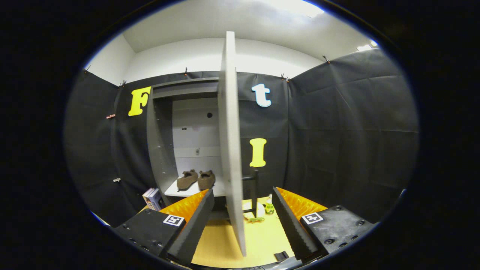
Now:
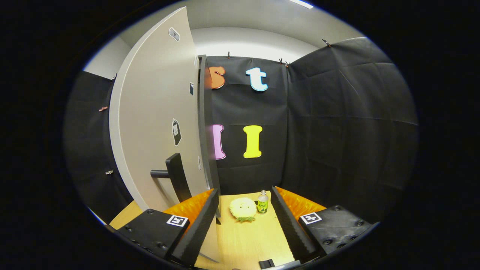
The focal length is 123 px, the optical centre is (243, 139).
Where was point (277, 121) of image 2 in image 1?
[279, 134]
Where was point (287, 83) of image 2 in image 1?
[288, 98]
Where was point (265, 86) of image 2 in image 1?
[269, 102]
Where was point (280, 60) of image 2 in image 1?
[282, 75]
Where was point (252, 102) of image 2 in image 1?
[257, 117]
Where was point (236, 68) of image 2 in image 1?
[243, 85]
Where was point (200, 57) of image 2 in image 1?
[221, 81]
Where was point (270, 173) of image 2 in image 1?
[273, 180]
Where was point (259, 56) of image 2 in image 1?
[263, 72]
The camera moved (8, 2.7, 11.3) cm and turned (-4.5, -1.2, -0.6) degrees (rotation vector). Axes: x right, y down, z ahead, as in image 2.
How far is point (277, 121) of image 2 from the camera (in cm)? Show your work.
Same point in image 1: (279, 134)
Lens distortion: small
With the camera's turn undone = (279, 134) rotated by (4.5, 1.2, 0.6) degrees = (282, 125)
Disparity in x = 282 − 277 = 5 px, too small to triangulate
Depth by eye ≈ 101.9 cm
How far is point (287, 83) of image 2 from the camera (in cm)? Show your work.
Same point in image 1: (288, 98)
Lens distortion: too large to triangulate
Depth by eye ≈ 97.0 cm
